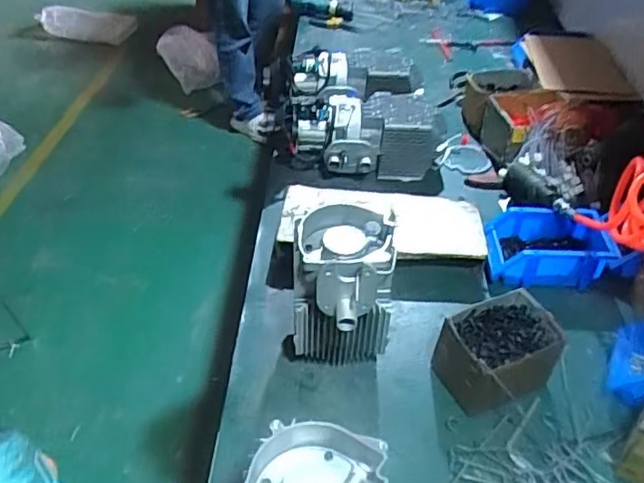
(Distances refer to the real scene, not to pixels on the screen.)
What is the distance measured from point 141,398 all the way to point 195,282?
1.561 ft

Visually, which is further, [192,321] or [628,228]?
[192,321]

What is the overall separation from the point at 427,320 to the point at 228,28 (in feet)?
6.081

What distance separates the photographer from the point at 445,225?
1.004 m

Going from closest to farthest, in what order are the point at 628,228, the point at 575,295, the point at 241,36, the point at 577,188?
the point at 628,228
the point at 575,295
the point at 577,188
the point at 241,36

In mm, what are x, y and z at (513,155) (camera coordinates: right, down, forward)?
(368, -165, 1169)

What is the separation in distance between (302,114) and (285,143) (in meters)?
0.067

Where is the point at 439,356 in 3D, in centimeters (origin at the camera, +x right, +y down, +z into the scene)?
(16.2, 15.9, 84.0)

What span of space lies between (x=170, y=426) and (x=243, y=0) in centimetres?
164.5

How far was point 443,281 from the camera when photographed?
978 mm

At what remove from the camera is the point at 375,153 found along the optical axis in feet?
3.761

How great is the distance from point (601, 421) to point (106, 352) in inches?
57.74

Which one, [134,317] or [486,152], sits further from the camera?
[134,317]

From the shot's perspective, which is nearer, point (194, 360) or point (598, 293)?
point (598, 293)

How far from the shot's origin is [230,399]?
0.808 meters

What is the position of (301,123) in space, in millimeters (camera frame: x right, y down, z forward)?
(-39, -224, 1162)

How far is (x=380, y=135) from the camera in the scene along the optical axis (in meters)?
1.151

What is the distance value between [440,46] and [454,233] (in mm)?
872

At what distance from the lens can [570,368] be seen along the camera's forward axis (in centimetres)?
84.7

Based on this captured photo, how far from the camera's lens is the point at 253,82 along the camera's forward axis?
2478mm

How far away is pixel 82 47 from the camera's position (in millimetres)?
2669

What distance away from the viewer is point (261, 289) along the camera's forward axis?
3.203ft

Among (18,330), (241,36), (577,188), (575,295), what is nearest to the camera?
(575,295)
